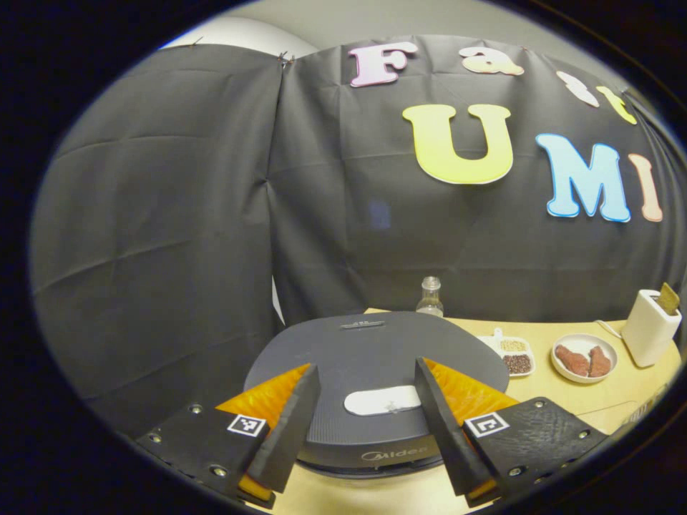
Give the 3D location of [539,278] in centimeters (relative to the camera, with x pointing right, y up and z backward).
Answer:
(60.5, -7.4, -51.6)

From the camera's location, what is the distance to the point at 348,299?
856 mm

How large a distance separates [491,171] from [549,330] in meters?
0.588

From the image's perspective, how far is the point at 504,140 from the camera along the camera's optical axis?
0.468 metres

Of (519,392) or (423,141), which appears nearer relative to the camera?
(519,392)

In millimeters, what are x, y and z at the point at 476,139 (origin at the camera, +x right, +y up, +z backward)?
(389, 412, -519)

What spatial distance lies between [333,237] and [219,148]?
0.583 meters

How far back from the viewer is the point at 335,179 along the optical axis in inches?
29.07

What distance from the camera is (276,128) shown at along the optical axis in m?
0.813

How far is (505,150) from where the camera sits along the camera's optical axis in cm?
47.6

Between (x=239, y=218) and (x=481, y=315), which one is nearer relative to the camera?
(x=481, y=315)

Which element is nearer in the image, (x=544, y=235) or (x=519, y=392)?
(x=519, y=392)

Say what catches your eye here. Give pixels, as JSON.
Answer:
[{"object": "dark rice cooker", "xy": [376, 350]}, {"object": "pale button", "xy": [383, 400]}]

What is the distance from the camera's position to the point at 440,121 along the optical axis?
55.2 cm

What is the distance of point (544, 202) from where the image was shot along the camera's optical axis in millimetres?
462

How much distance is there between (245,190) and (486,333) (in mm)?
971

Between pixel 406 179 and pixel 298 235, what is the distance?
44.9 centimetres

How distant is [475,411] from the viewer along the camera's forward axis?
2.87 inches
